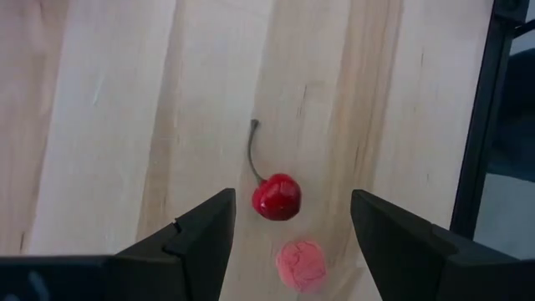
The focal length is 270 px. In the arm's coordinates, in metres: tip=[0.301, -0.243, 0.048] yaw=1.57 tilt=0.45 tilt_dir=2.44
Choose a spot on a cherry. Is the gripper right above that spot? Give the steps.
Cherry: pixel (277, 192)
Where the gripper would land: (282, 194)
Offset right in the image ≈ -0.002 m
Offset up in the image ≈ 0.001 m
Image right, in the arm's axes = (cos(yaw), sin(yaw)) = (cos(1.57), sin(1.57)) = (0.001, 1.000)
Image up, in the arm's axes = (-sin(yaw), cos(yaw)) = (-1.000, 0.001)
Move = offset right × image right + offset up × image up = -0.002 × (0.001, 1.000) + 0.001 × (-1.000, 0.001) = (-0.001, -0.002) m
Target = tip + move = (0.301, -0.243) + (-0.001, -0.002) = (0.300, -0.245) m
Length of the move = √((-0.001)² + (-0.002)²) = 0.002 m
Lined up (within 0.02 m)? 0.002 < 0.02, so yes
